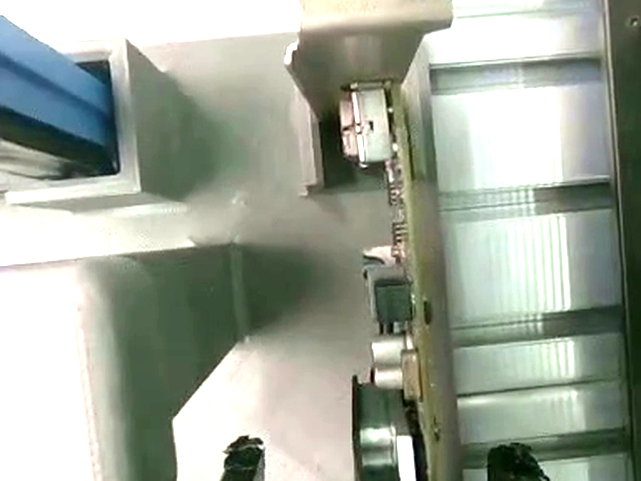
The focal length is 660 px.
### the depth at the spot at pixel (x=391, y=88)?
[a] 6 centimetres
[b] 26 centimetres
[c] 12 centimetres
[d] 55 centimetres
c

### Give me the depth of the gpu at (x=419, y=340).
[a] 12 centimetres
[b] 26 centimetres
a

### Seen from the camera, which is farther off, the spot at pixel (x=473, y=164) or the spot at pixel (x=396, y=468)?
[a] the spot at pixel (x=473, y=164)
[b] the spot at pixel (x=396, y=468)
a

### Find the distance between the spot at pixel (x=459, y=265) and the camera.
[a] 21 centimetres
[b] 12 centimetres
a

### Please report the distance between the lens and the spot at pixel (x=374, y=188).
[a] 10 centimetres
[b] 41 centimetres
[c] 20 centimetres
c

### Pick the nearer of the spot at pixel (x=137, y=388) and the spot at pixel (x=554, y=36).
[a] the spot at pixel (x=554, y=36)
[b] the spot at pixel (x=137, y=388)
b

